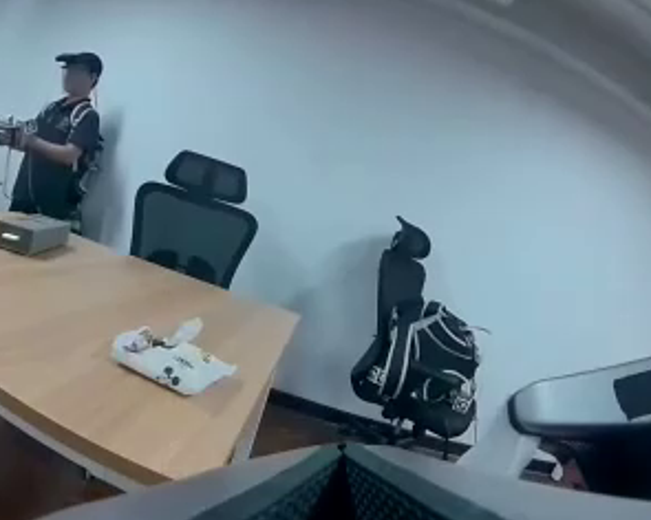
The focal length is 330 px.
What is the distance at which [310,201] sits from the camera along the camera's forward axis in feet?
6.020

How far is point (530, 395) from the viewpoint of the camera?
0.139 metres

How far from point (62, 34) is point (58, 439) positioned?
9.640ft

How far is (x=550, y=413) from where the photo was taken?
128mm

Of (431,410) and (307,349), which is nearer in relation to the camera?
(431,410)

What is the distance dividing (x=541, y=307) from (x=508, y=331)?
0.262 m

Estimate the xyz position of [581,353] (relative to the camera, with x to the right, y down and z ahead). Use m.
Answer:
(1.664, 0.587, 1.780)

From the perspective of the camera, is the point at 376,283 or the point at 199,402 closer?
the point at 199,402

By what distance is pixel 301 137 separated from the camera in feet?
5.984

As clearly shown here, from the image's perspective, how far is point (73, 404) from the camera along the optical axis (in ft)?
0.962

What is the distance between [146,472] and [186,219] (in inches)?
49.52

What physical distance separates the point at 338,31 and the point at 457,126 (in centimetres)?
89.7

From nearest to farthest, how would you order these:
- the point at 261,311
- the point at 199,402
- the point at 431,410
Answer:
the point at 199,402 < the point at 261,311 < the point at 431,410

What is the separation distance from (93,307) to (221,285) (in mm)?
855

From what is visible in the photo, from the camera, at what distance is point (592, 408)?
0.116 metres

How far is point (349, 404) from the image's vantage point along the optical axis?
6.055ft

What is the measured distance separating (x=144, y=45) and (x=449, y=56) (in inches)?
74.87

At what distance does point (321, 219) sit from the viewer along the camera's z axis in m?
1.835

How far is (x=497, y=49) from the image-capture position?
5.702 ft

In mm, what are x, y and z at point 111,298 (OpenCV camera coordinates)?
(-455, 76, 635)

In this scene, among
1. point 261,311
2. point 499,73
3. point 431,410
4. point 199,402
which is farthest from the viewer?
point 499,73

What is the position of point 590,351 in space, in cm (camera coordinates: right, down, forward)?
(173.8, 57.6, 177.6)
